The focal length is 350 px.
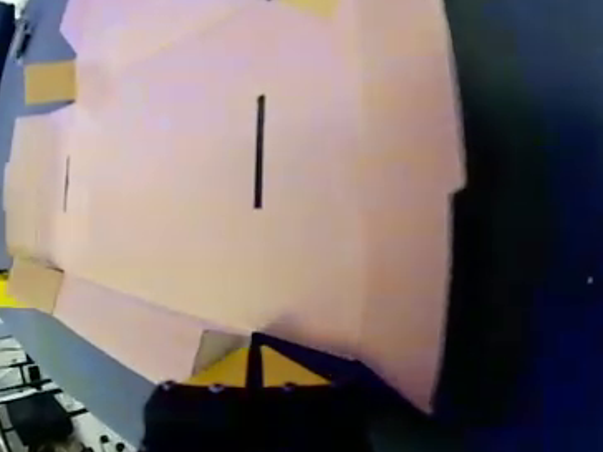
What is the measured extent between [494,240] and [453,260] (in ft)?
0.045

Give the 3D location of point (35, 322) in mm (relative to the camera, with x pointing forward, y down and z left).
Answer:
(282, 108, 280)

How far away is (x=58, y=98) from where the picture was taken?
21.2cm

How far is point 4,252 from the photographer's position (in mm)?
362

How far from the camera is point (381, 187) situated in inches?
4.08

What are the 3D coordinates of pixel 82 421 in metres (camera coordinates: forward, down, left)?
(1.923, 1.514, 1.582)

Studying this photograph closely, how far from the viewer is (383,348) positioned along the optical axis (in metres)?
0.101

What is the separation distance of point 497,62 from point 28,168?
33.0cm

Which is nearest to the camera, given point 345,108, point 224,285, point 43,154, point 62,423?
point 345,108

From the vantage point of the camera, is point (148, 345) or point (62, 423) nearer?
point (148, 345)

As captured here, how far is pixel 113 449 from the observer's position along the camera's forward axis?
63.41 inches

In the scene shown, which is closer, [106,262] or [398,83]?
[398,83]

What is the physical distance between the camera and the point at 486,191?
8.8 cm

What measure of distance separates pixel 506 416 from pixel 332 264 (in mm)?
77

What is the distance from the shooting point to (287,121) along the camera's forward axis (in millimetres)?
122

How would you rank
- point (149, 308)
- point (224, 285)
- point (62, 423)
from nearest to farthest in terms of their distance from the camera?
point (224, 285) < point (149, 308) < point (62, 423)

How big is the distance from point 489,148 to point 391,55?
0.043 m

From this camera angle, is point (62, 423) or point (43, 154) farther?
point (62, 423)

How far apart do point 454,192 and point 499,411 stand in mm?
68

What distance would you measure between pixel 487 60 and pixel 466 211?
4.6 centimetres

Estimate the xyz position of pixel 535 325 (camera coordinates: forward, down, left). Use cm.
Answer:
(8.0, 2.8, -6.8)

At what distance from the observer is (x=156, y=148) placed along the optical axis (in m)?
0.161

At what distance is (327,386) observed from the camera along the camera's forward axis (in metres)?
0.072
